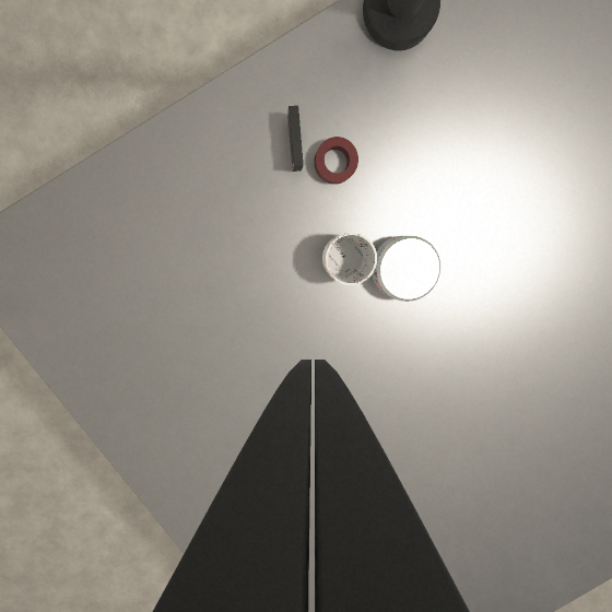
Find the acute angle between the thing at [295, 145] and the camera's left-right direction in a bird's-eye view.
85°
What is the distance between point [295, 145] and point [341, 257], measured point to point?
14.9cm
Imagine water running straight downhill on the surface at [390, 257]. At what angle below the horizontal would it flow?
2°
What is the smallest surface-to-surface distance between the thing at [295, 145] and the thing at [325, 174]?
1.7cm
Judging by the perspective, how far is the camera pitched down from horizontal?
79°
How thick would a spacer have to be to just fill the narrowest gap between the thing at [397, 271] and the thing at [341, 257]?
0.9cm
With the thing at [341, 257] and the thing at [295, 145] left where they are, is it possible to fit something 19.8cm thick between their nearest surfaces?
no
